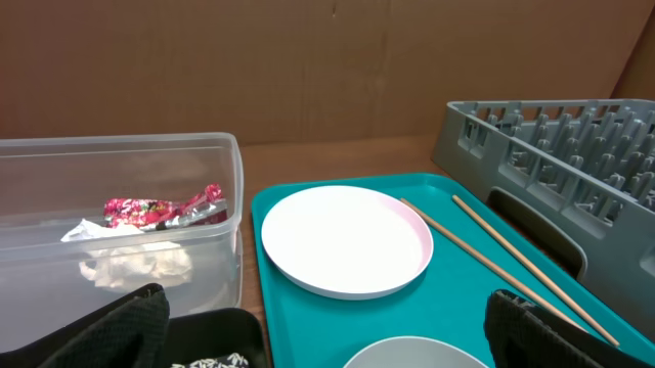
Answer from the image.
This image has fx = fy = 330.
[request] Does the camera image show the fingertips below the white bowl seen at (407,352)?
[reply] No.
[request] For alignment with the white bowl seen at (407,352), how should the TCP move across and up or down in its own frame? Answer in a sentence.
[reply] To center the white bowl seen at (407,352) on the tool axis, the gripper moves 5.4 cm right and 12.8 cm down.
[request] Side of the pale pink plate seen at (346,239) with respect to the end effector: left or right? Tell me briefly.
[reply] right
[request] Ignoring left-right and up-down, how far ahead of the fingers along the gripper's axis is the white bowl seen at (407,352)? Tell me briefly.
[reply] Approximately 8.1 cm.
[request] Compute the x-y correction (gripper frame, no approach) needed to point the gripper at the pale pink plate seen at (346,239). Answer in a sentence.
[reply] Aligning the claw with the pale pink plate seen at (346,239) in the end effector's frame takes 2.0 cm right and 14.9 cm down.
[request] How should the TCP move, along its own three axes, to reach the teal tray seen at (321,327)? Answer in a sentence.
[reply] Move the gripper 0.5 cm left, 16.1 cm down and 12.9 cm forward.
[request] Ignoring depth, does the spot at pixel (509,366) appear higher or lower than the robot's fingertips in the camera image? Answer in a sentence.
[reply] The spot at pixel (509,366) is lower in the camera image.
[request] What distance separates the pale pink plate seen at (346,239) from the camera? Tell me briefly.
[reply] About 37.6 cm from the camera.
